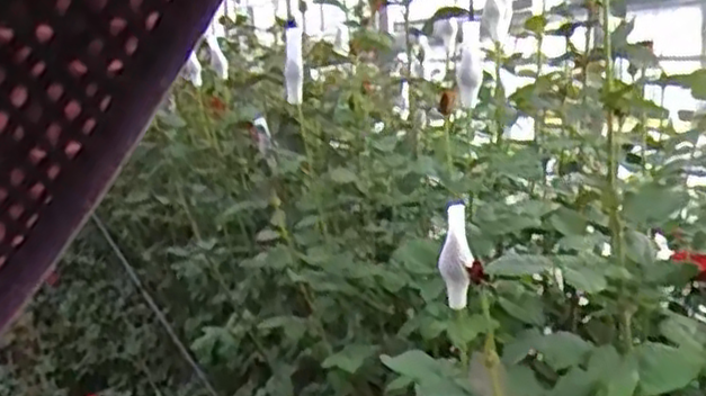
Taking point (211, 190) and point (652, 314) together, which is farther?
point (211, 190)

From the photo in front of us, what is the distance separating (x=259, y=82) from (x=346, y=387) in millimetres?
529

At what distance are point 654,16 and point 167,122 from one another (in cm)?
125.4

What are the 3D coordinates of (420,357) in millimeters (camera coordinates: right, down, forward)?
(71, 169, 862)

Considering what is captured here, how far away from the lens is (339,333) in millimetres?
1230

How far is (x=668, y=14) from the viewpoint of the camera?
1964 millimetres

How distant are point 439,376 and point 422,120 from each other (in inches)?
17.87

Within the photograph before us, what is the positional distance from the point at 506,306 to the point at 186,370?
208.9 centimetres

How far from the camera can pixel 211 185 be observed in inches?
71.38

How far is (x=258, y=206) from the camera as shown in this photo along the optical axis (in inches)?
68.19

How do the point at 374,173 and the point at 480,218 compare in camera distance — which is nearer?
the point at 480,218

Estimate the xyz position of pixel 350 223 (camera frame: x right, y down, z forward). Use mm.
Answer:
(-4, 43, 1392)

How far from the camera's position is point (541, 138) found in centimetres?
108.1

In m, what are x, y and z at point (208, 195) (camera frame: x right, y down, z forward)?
(-0.310, -0.006, 1.755)

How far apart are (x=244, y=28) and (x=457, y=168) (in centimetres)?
144.8

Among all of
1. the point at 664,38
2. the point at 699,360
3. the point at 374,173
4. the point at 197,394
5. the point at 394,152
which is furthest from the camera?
the point at 197,394

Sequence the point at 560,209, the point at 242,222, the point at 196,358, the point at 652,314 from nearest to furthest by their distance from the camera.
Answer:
the point at 652,314 → the point at 560,209 → the point at 242,222 → the point at 196,358

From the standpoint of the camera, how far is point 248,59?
232.7 centimetres

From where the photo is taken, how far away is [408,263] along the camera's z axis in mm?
962

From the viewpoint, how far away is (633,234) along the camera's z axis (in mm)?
766

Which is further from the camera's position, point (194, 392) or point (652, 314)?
point (194, 392)

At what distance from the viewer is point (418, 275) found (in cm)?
96.5

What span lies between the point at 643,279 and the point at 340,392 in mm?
666
